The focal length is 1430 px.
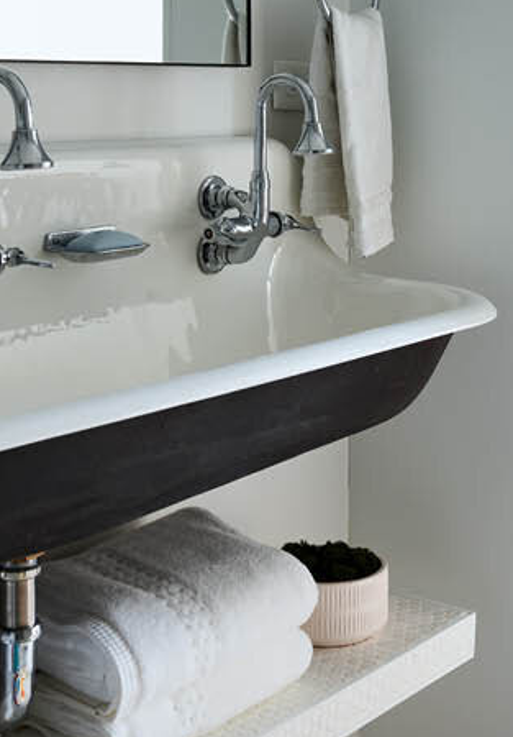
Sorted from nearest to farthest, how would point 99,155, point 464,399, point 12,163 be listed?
point 12,163 → point 99,155 → point 464,399

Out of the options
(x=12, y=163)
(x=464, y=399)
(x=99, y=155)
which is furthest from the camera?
(x=464, y=399)

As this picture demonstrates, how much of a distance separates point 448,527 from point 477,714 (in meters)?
0.30

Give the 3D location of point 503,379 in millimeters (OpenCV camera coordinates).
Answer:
(382, 16, 2223)

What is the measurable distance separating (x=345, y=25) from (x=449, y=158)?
31 cm

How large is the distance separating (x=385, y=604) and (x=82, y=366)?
0.57m

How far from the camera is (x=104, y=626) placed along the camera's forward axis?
151 centimetres

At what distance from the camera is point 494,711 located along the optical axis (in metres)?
2.31

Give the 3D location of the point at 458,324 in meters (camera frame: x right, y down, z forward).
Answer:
(0.24, -0.05, 1.71)

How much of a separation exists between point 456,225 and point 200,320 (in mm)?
531

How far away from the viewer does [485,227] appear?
87.4 inches

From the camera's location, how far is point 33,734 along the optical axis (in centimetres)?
155

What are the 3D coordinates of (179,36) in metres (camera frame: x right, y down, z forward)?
(-0.11, -0.48, 2.02)

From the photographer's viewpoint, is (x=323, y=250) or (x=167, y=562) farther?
(x=323, y=250)

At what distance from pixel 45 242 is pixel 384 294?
0.47 metres

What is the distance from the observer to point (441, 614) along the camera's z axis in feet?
6.82

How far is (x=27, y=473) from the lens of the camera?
1.19 m

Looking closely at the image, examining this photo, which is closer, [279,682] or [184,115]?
[279,682]

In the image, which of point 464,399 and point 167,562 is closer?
point 167,562

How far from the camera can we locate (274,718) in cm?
168

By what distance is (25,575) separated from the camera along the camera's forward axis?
57.7 inches

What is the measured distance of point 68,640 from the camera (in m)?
1.52

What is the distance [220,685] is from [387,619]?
0.51 meters
